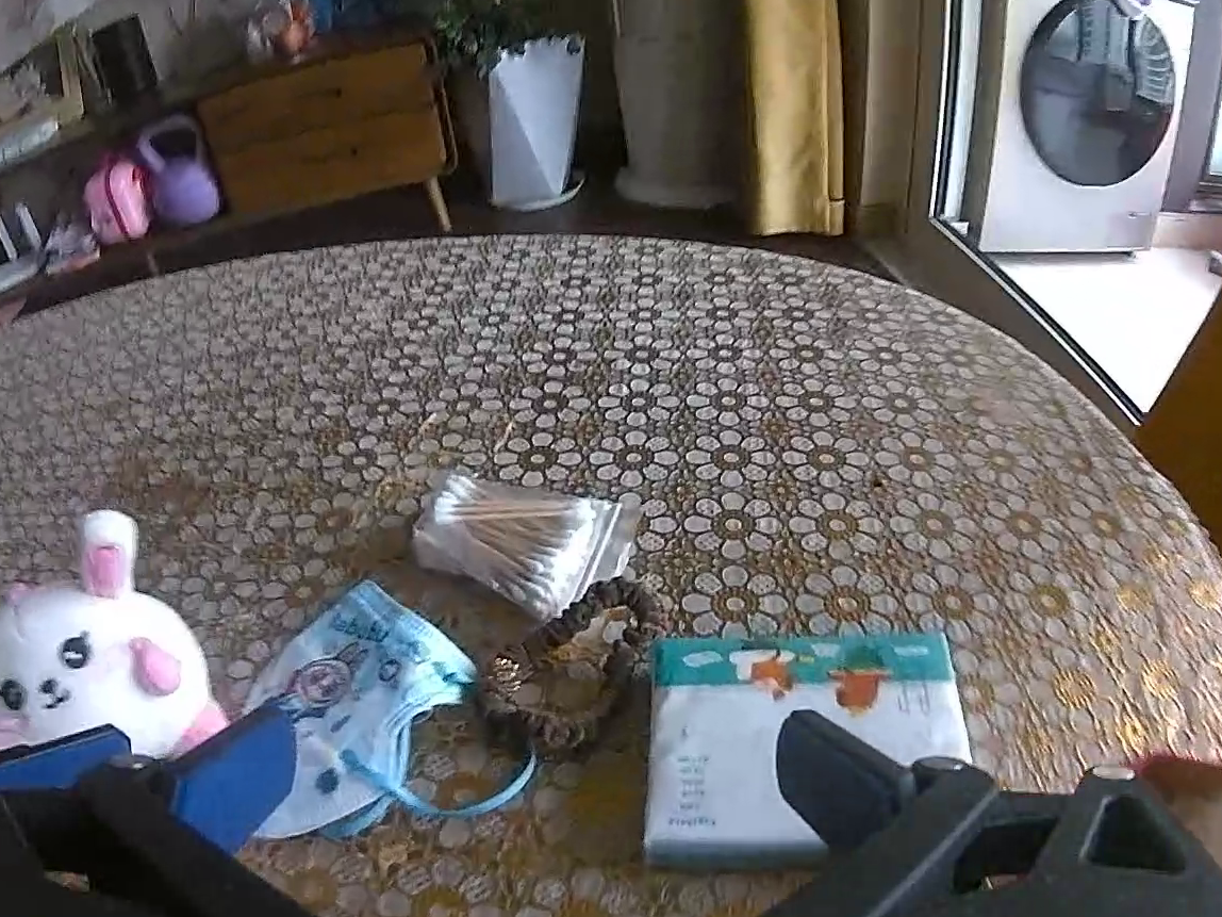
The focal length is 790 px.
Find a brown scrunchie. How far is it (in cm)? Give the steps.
Pixel: (568, 670)
Edge pixels: (517, 735), (629, 580)
Span in the image = √((629 - 517)² + (735 - 580)²) = 191 px
Actual span ≈ 7.1 cm
Depth = focal length × actual span / span in the image = 790 × 7.1 / 191 = 29.4 cm
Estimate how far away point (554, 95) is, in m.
1.52
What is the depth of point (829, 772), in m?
0.11
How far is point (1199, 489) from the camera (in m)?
0.49
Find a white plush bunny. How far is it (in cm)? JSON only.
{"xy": [79, 670], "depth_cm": 24.6}
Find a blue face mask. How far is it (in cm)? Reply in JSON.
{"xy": [366, 690], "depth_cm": 29.7}
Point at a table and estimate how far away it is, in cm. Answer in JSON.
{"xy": [557, 361], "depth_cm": 45.7}
